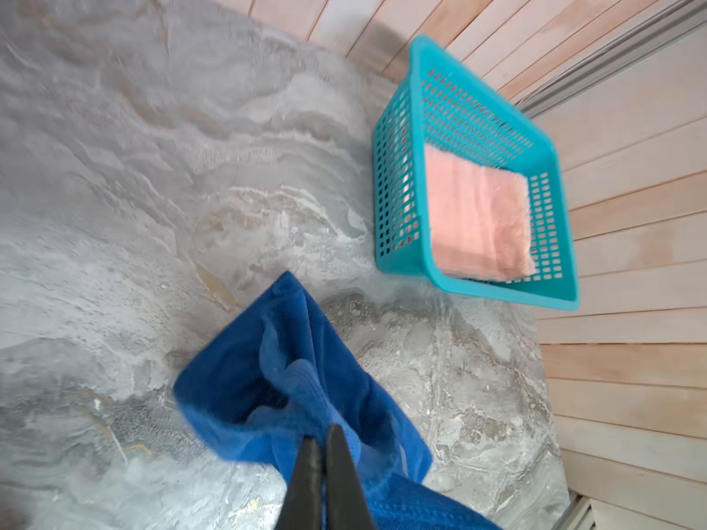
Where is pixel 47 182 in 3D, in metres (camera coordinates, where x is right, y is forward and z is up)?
(-0.221, 0.195, 0.056)

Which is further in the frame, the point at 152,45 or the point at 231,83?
the point at 231,83

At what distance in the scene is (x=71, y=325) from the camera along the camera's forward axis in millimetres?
189

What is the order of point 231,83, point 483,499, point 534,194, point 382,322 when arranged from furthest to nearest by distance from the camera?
point 534,194 > point 483,499 > point 382,322 > point 231,83

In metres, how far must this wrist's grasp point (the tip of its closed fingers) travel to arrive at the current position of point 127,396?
0.195

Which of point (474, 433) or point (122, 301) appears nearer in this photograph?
point (122, 301)

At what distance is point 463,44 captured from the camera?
469 millimetres

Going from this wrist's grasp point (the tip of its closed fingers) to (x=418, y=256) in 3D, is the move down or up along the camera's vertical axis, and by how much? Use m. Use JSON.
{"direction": "up", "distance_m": 0.060}

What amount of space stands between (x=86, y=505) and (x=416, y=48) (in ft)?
1.504

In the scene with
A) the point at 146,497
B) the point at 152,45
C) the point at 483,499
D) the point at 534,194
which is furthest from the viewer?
the point at 534,194

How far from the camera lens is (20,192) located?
0.184 metres

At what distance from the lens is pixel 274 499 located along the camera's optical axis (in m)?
0.253

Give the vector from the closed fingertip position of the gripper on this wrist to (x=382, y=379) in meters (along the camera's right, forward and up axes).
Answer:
(0.042, 0.261, -0.074)

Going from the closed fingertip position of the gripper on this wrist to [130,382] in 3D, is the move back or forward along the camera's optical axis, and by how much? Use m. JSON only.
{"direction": "forward", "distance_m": 0.112}

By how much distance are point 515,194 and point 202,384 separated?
52.5cm

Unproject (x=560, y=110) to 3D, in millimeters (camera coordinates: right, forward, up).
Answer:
(397, 625, 279)

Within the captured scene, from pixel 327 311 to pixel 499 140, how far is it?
1.255 ft

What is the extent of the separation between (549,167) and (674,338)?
0.327m

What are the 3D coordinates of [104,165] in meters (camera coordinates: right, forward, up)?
(-0.197, 0.218, 0.074)

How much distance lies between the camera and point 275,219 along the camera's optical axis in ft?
0.995

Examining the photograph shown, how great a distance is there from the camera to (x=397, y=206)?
33.7cm

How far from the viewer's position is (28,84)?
0.197 metres

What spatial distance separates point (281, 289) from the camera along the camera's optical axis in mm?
284

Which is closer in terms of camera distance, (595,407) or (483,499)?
(483,499)

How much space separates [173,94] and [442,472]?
0.500 m

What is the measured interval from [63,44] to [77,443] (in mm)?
280

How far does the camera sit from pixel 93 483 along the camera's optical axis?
18.1 centimetres
